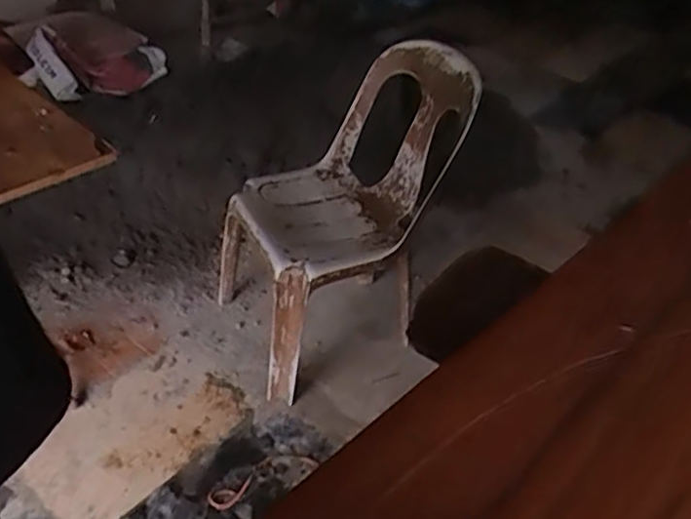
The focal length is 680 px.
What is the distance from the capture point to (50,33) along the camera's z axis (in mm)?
2427

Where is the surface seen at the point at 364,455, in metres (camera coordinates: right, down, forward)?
(0.014, 0.141, 0.491)

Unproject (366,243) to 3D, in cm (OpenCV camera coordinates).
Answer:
(4.8, -3.6, 153.4)

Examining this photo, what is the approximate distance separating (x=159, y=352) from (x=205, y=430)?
256 millimetres

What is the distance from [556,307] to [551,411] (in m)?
0.129

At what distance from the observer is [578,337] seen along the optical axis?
0.617 meters

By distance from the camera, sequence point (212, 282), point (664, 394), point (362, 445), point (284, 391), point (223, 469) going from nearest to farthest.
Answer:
point (362, 445) → point (664, 394) → point (223, 469) → point (284, 391) → point (212, 282)

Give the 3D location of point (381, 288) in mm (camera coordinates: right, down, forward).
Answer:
(100, 80, 1885)

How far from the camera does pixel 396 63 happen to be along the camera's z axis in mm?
1500

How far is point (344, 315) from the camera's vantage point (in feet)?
6.581

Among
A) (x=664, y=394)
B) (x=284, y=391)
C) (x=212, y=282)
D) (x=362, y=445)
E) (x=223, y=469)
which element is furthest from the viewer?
(x=212, y=282)

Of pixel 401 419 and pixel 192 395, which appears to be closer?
pixel 401 419

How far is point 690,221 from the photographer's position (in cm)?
78.0

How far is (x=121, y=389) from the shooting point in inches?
63.60

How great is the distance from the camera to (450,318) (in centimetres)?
65.1

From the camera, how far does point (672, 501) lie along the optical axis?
50.3cm

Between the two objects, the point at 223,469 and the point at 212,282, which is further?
the point at 212,282

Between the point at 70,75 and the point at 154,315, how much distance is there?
3.636 feet

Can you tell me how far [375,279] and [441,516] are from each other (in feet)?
4.748

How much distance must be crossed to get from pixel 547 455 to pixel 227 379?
124.8 cm

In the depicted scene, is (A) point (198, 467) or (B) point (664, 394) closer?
(B) point (664, 394)

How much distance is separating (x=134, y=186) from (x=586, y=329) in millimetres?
1646

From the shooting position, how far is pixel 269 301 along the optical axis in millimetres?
1904
